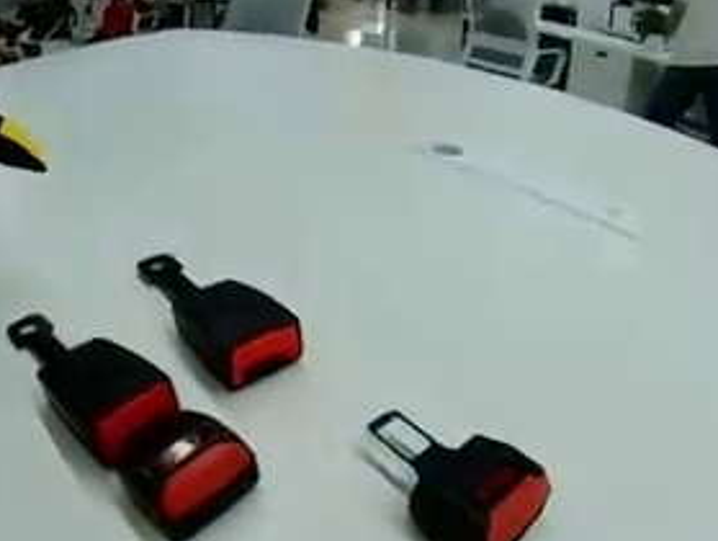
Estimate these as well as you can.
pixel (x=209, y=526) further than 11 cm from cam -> Yes.
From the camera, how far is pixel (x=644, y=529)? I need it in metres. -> Approximately 0.237 m.
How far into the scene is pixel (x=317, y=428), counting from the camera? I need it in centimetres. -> That's 28.3 cm.
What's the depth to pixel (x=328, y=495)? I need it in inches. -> I'd say 9.6 in.
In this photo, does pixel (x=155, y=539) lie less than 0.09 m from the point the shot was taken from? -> No.
